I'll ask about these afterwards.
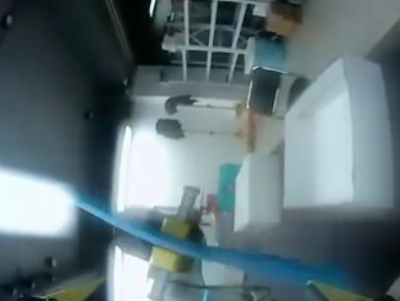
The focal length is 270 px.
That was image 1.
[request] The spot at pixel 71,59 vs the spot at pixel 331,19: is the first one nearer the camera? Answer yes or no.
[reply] no
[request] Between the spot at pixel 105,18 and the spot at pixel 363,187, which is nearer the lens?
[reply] the spot at pixel 363,187
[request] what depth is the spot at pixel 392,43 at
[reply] ~0.40 metres
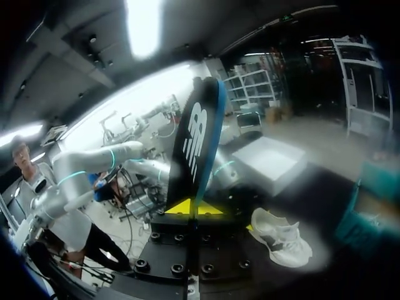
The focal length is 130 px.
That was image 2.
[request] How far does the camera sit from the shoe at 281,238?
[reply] ~0.27 metres
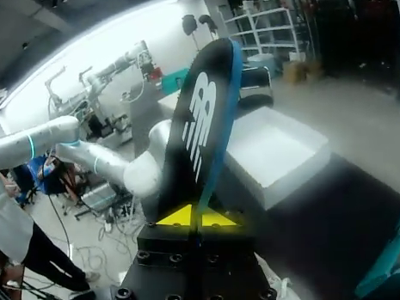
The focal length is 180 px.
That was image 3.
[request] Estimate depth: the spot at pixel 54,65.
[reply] ~2.98 metres
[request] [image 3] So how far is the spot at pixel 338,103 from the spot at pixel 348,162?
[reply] ~2.14 metres
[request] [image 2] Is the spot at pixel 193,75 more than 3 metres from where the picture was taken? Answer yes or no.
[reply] yes
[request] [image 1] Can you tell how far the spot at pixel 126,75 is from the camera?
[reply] ~5.18 metres
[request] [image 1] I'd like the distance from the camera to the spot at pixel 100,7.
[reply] ~3.62 metres
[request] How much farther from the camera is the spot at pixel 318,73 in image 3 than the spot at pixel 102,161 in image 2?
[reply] 2.20 metres
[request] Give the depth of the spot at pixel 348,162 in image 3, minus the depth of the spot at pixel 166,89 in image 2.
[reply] -3.63 metres
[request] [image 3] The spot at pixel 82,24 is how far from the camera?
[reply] ~2.90 metres
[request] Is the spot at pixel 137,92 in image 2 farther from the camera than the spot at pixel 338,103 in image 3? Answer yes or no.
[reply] yes
